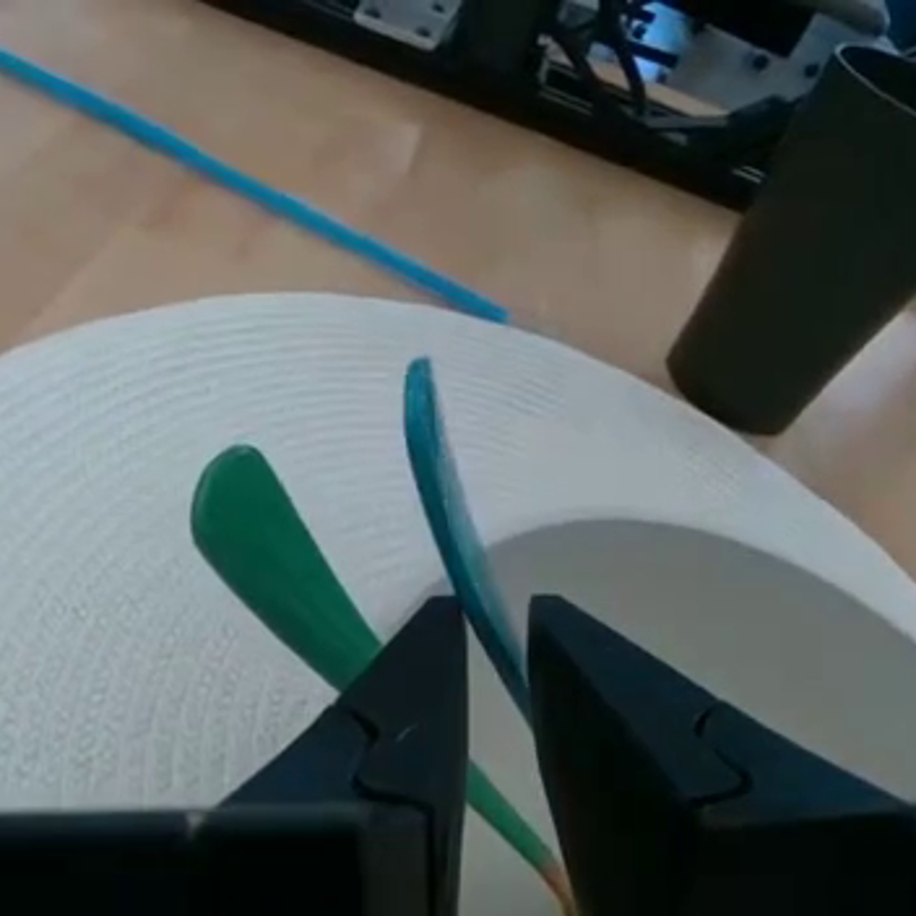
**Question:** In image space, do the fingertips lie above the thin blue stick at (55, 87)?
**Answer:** no

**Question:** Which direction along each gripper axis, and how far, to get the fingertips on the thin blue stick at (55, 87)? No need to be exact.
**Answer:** left 165 mm, then up 91 mm, then forward 300 mm

